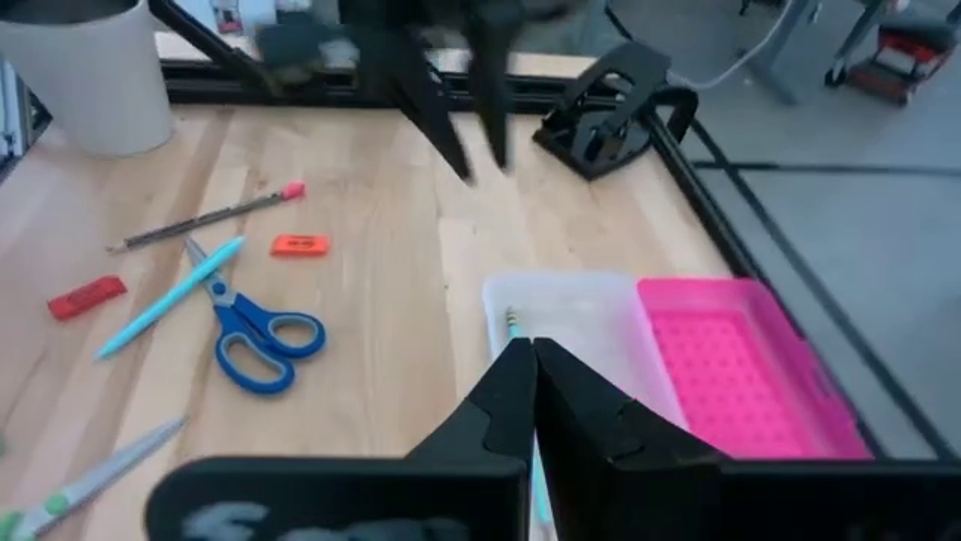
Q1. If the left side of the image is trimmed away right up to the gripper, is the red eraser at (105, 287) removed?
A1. yes

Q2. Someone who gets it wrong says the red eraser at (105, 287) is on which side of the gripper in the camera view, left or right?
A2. right

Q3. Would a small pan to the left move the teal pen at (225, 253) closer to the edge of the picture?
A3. no

